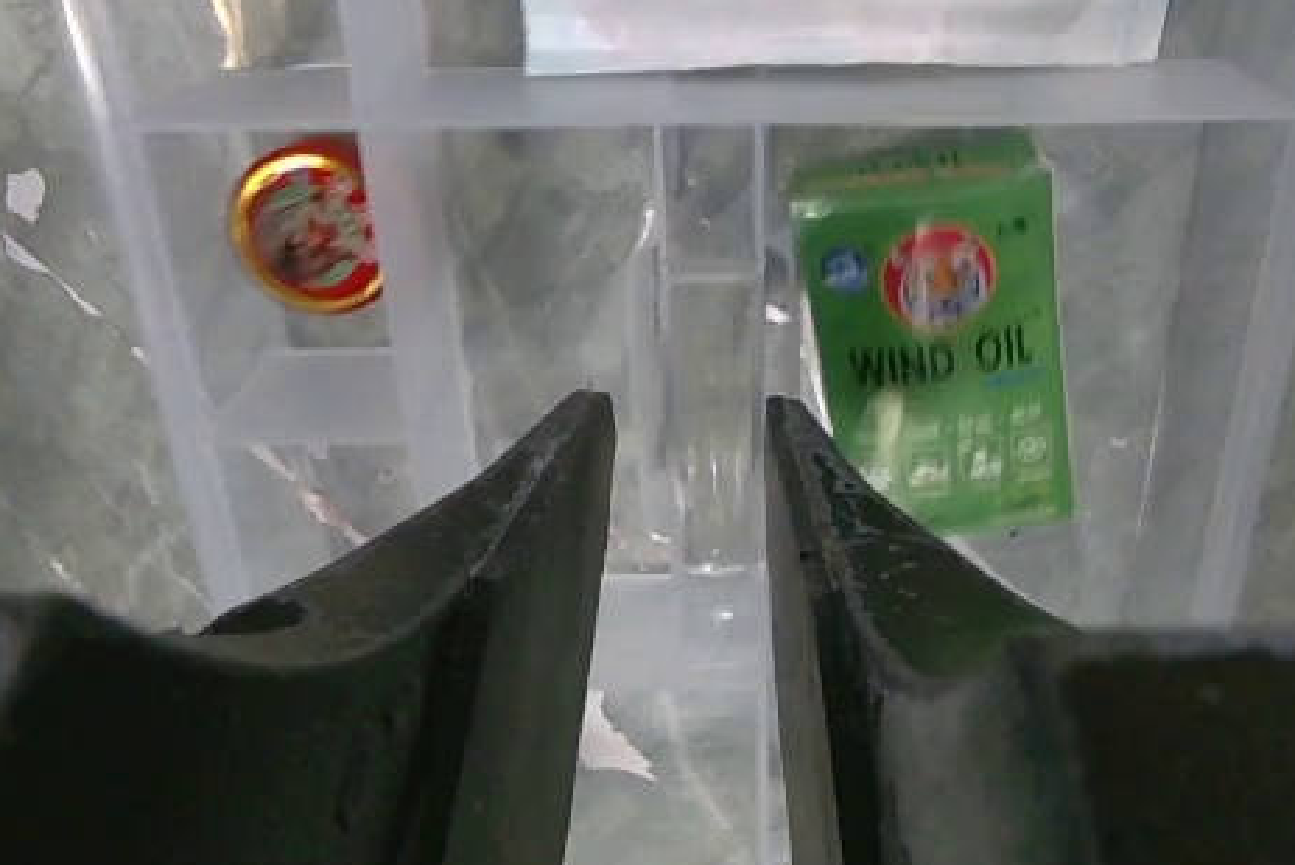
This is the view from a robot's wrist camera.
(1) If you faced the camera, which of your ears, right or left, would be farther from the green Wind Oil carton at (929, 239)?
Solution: right
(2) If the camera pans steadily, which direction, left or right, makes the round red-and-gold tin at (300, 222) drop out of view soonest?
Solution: right
